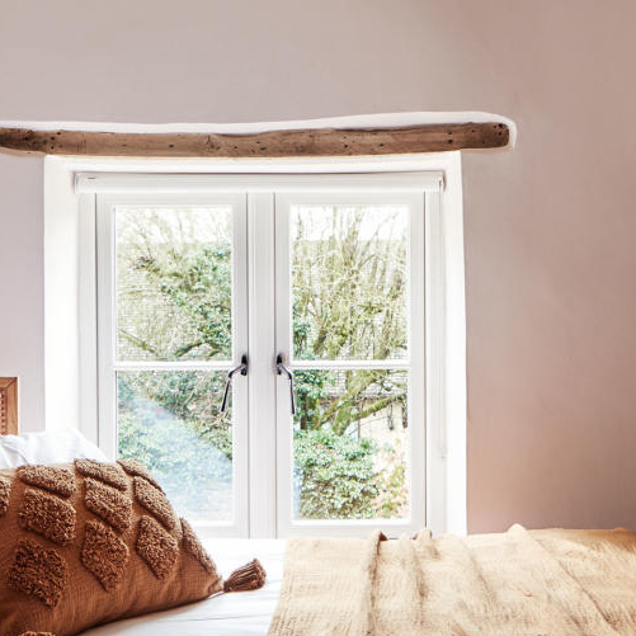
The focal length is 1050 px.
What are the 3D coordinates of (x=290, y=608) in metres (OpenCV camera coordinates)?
(-0.06, 0.59, 2.12)

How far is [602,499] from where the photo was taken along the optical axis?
128 inches

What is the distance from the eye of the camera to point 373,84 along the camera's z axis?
3172mm

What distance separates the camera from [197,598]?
7.20 ft

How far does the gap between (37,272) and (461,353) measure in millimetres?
1306

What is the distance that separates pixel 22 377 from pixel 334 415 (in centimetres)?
111

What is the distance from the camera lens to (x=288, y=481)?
3625 millimetres

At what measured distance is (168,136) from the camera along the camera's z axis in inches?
126

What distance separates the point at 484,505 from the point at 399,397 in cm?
59

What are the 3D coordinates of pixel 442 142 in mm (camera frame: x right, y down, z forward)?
(372, -531, 3236)

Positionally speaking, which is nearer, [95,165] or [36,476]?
[36,476]

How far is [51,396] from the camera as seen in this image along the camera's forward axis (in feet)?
10.4

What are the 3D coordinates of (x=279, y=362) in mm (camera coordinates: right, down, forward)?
(-133, 153, 3614)

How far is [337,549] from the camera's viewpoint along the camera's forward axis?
266 cm

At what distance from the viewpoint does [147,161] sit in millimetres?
3378

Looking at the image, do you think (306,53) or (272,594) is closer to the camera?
(272,594)

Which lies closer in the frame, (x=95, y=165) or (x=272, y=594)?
(x=272, y=594)

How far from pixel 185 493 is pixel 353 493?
58 centimetres

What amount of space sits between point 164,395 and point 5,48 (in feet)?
4.14

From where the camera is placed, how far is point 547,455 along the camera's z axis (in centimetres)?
322

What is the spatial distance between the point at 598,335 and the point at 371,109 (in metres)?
0.96
